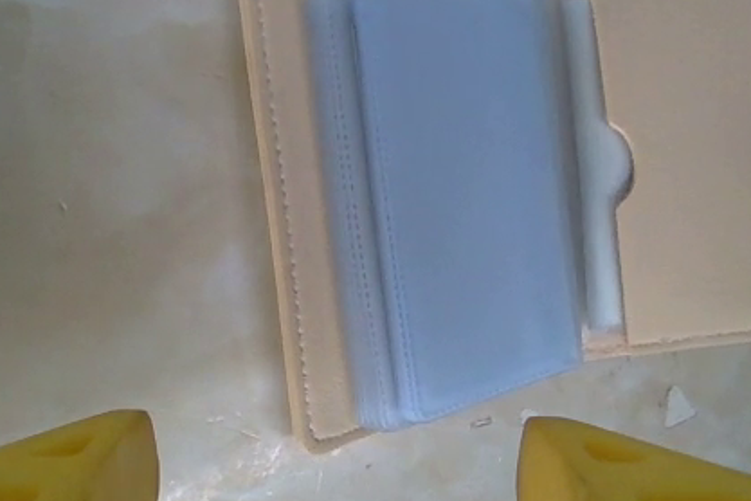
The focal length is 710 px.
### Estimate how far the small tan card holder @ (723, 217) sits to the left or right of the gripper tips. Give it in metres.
0.09 m right.

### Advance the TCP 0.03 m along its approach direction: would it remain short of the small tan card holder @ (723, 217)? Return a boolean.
True

